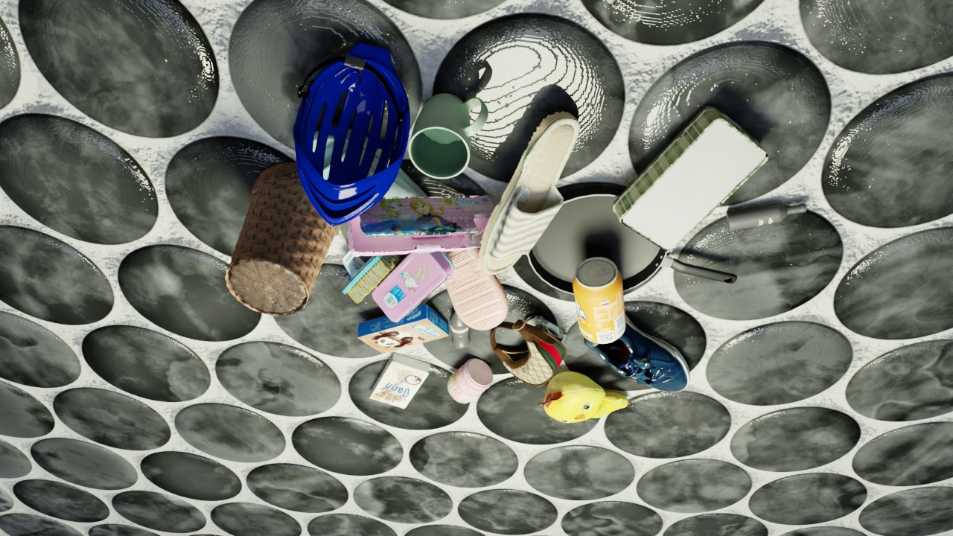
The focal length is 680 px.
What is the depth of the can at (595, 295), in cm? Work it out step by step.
Opposite edges: (593, 257), (604, 344)
Real size ≈ 14.6 cm
Size in the image = √((604 − 593)² + (344 − 257)²) = 88 px
Distance = focal length × real size / size in the image = 680 × 14.6 / 88 = 112.8 cm
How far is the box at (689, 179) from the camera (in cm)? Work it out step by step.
Opposite edges: (739, 126), (637, 233)
Real size ≈ 21.4 cm
Size in the image = √((739 − 637)² + (233 − 126)²) = 148 px
Distance = focal length × real size / size in the image = 680 × 21.4 / 148 = 98.3 cm
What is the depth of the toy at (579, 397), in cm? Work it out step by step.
Opposite edges: (555, 375), (624, 408)
Real size ≈ 15.6 cm
Size in the image = √((624 − 555)² + (408 − 375)²) = 76 px
Distance = focal length × real size / size in the image = 680 × 15.6 / 76 = 139.6 cm
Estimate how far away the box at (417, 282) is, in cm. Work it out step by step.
Opposite edges: (382, 310), (443, 252)
Real size ≈ 14.4 cm
Size in the image = √((443 − 382)² + (310 − 252)²) = 84 px
Distance = focal length × real size / size in the image = 680 × 14.4 / 84 = 116.6 cm
